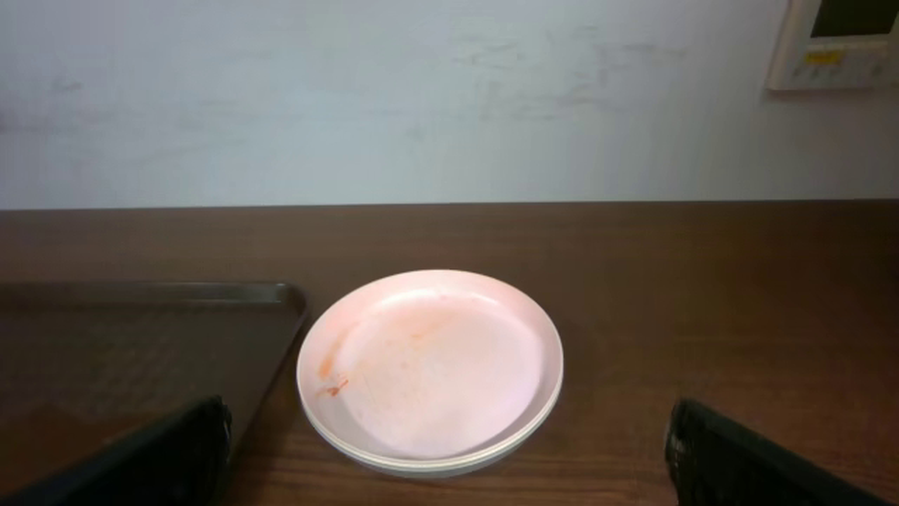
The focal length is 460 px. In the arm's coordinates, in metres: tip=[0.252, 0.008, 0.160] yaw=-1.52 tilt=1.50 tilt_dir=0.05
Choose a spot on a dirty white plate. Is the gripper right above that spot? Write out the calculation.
Dirty white plate: at (429, 364)
Where the gripper would land: below the image
Error right in the image ≈ -0.020 m
Error up in the image ≈ 0.191 m
Image right, in the arm's axes = (cos(yaw), sin(yaw)) = (cos(-1.52), sin(-1.52)) = (0.051, -0.999)
Image up, in the arm's axes = (-sin(yaw), cos(yaw)) = (0.999, 0.051)
Move = error right × image right + error up × image up = -0.020 × (0.051, -0.999) + 0.191 × (0.999, 0.051) = (0.190, 0.030) m
Target = tip + move = (0.252, 0.008) + (0.190, 0.030) = (0.442, 0.038) m
Length of the move = √(0.190² + 0.030²) = 0.192 m
Lined up (within 0.02 m)? 0.192 ≥ 0.02, so no
